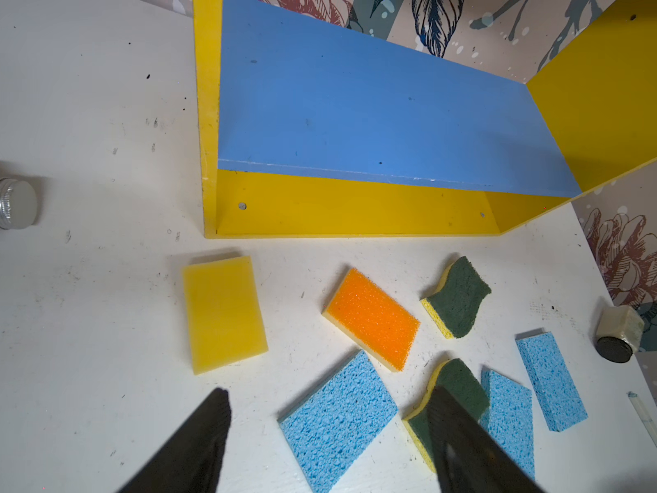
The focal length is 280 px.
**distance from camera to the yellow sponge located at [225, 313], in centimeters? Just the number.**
28.1

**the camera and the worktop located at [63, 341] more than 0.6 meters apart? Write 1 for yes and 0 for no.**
0

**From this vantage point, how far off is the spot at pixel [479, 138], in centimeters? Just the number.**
35.5

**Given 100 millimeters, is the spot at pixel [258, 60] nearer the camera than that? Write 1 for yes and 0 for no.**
0

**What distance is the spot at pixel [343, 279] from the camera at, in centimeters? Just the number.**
35.9

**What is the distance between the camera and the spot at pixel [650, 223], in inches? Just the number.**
23.1

